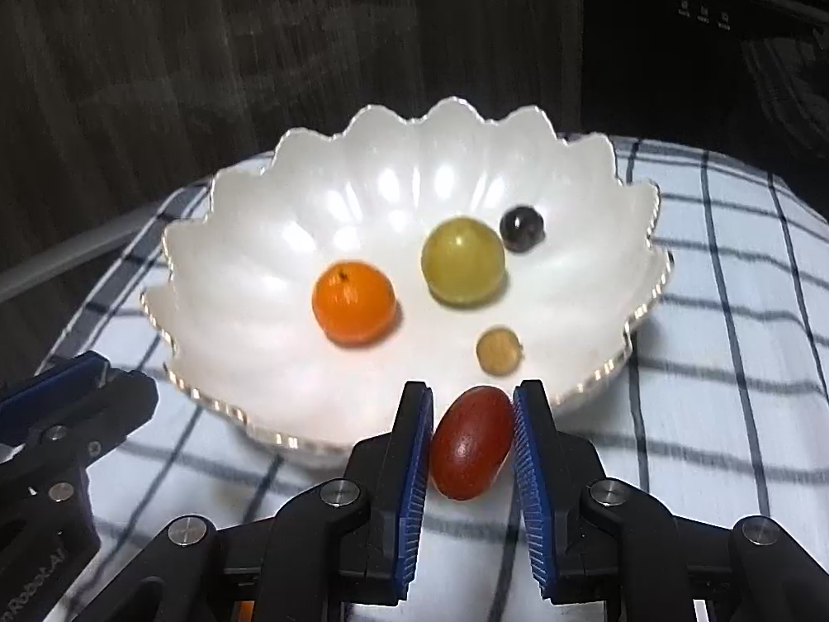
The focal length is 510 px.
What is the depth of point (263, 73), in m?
0.51
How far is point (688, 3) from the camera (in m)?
0.46
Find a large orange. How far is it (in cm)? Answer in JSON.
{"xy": [351, 295], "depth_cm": 26.2}
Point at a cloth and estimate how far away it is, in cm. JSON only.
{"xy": [760, 396], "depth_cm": 22.9}
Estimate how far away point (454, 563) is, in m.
0.19
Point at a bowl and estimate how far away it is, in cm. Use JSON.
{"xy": [365, 191], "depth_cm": 36.8}
